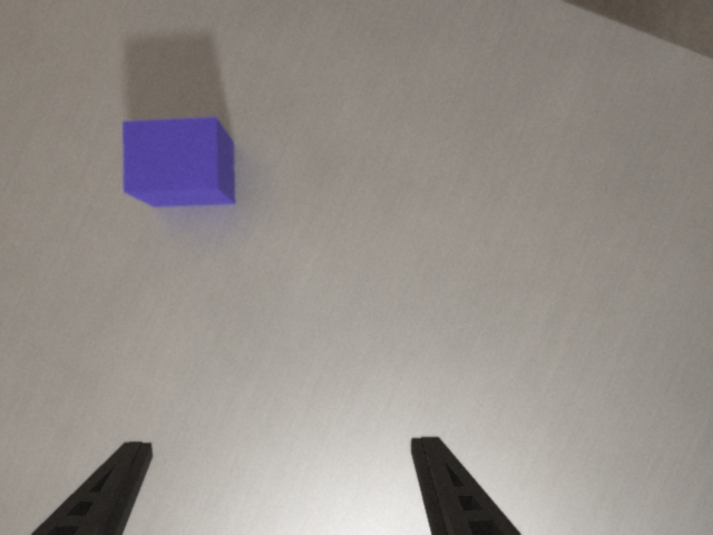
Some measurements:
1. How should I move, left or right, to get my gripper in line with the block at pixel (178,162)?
The answer is left.
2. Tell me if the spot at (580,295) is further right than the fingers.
yes
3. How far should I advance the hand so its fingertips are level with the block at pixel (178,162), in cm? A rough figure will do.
The block at pixel (178,162) is 20 centimeters ahead.
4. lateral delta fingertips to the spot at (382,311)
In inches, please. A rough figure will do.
Just about 2 inches right.
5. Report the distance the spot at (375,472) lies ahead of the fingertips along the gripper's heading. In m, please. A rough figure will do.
0.19 meters or so.
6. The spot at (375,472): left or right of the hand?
Right.
